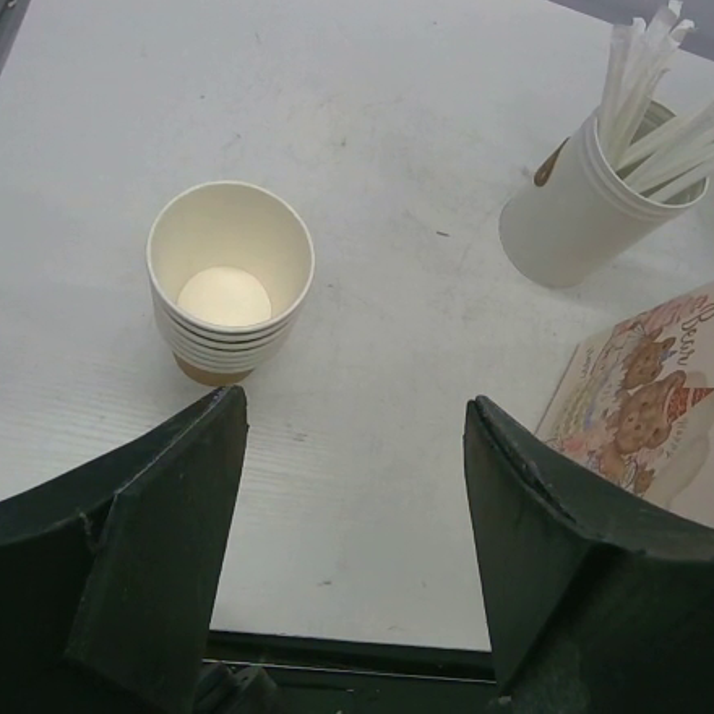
(1) Should the camera swing left or right to carry the printed paper bag near <708, 404> away from the centre of the view?
Solution: left
(2) Which direction, left or right, do you sweep the white cup near <567, 226> to get it closer to the gripper, as the camera sees it?
Solution: left
